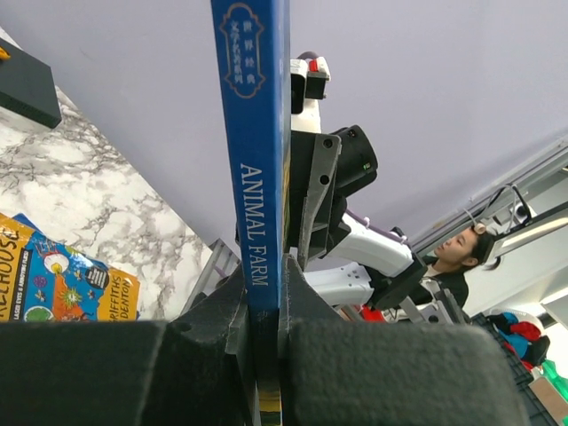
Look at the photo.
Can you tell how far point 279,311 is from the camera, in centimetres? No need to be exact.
9 cm
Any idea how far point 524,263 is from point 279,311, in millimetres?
2905 mm
